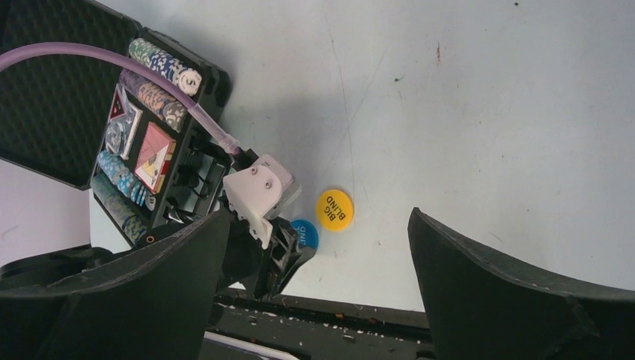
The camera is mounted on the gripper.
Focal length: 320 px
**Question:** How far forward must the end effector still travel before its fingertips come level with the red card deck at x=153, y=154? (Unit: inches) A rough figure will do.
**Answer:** ~10 in

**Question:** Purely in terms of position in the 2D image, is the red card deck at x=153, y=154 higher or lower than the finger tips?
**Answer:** higher

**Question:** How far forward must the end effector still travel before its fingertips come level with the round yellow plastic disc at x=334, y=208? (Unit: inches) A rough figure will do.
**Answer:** ~5 in

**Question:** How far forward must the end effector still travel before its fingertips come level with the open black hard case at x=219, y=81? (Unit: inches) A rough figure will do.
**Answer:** ~13 in

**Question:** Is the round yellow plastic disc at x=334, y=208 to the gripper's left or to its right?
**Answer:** right

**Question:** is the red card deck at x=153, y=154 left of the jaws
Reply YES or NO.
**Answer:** YES

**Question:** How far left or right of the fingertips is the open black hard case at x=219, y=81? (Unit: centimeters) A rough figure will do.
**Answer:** left by 14 cm

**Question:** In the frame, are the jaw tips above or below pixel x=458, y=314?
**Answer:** above

